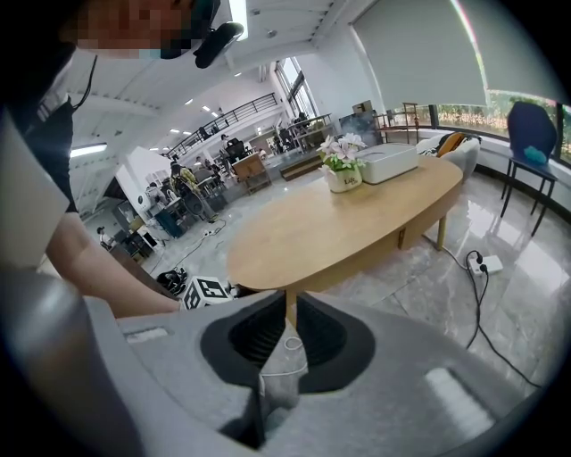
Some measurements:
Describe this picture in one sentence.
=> A fisheye view over a gripper shows a rounded wooden table holding a potted plant with pink and white flowers and a white box, in a bright, open room with people and equipment in the background.
how much behind the flower pot located at column 343, row 173 is the point at column 297, row 160
(Unit: feet) No need to be exact. Digits only.
=> 9
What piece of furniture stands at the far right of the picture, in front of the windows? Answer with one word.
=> Chair
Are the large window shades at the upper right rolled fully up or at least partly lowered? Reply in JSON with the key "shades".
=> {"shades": "partly lowered"}
How far into the scene is the point at column 305, row 162, counting from the camera (feet)? No need to be exact. Digits only.
=> 9
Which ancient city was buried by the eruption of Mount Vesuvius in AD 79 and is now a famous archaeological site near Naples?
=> Pompeii
